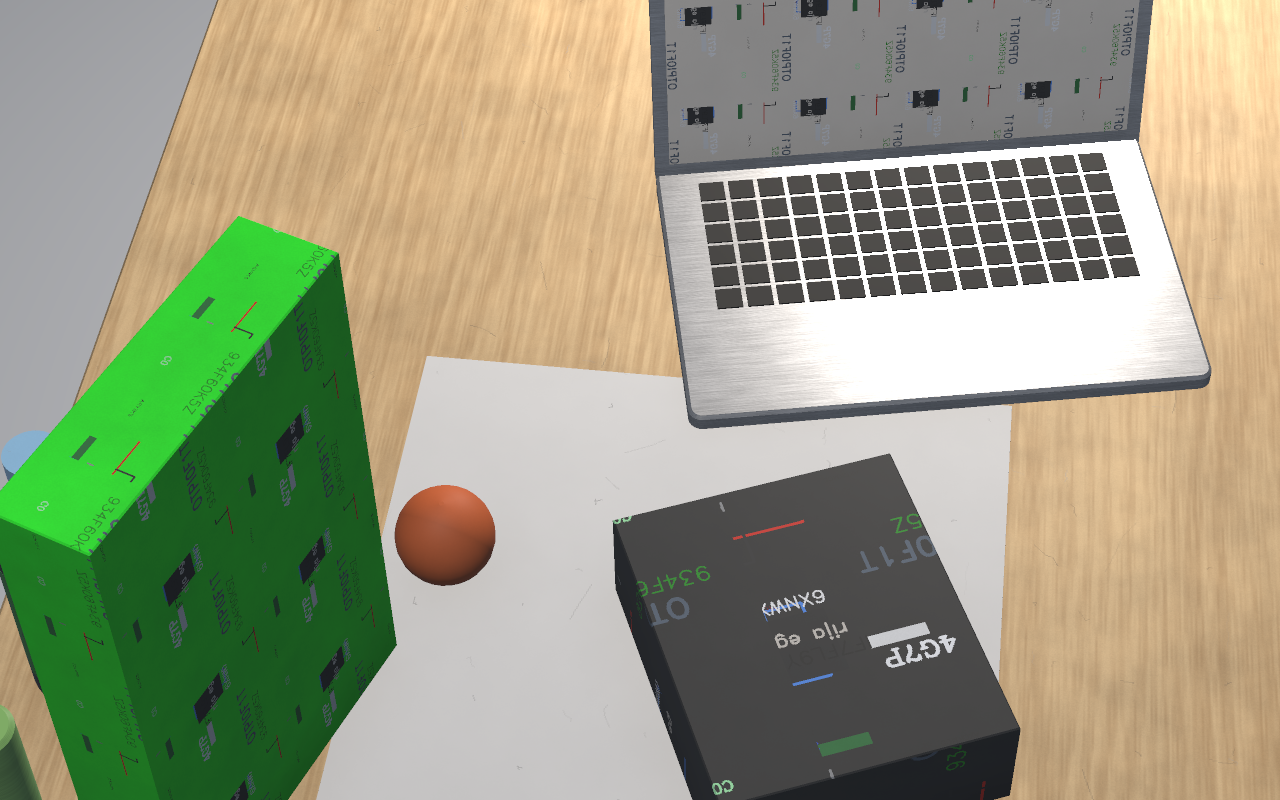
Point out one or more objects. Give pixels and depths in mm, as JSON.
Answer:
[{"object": "laptop", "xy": [911, 207], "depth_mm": 1651}, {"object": "ball", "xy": [445, 535], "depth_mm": 1433}]

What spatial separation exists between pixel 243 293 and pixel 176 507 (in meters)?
0.108

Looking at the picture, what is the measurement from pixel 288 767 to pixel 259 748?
0.046 m

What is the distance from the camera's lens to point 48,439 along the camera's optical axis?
3.734 ft

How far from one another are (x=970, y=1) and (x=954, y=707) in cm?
49.4

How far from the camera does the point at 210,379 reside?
3.805 feet

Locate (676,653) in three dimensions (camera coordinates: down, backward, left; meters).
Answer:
(0.133, -1.361, -0.019)

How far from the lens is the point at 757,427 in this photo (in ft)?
5.077

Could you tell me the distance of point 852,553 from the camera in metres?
1.403

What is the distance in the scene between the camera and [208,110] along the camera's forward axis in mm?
1742

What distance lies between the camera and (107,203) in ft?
9.304

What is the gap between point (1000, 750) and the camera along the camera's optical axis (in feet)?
4.385

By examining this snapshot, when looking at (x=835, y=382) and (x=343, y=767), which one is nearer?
(x=343, y=767)

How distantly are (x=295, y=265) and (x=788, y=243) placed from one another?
49.6cm

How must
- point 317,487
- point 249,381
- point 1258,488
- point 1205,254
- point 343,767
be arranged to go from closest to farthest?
point 249,381 < point 317,487 < point 343,767 < point 1258,488 < point 1205,254

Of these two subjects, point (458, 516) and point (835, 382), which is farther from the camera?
point (835, 382)

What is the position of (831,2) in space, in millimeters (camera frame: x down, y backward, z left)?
(-246, -1605, -118)

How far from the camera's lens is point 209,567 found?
1.202 m
